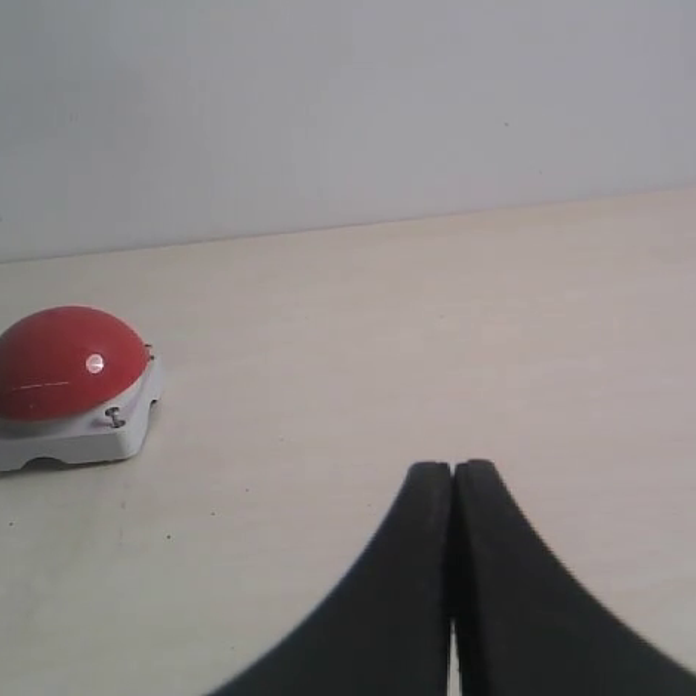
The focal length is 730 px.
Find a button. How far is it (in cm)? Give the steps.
Location: (57, 362)
Edges: (59, 307), (74, 464)
Size in the image = √((74 - 59)² + (464 - 307)²) = 158 px
Actual size ≈ 9.3 cm
Distance from the camera = focal length × actual size / size in the image = 730 × 9.3 / 158 = 43.0 cm
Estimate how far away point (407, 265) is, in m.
0.604
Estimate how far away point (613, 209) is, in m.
0.662
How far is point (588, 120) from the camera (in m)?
0.640
